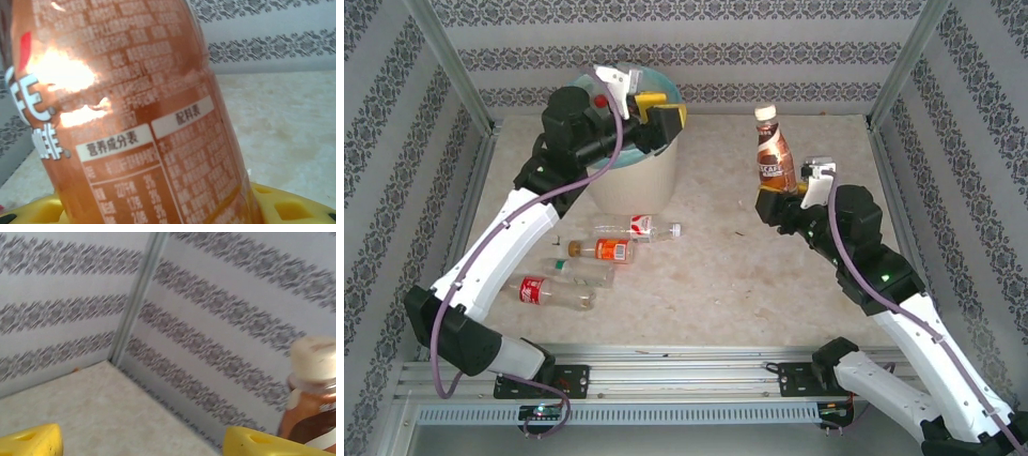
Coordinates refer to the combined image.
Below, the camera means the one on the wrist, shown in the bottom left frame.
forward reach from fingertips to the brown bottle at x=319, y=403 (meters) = 0.074
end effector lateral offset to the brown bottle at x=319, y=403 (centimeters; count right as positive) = 12.1
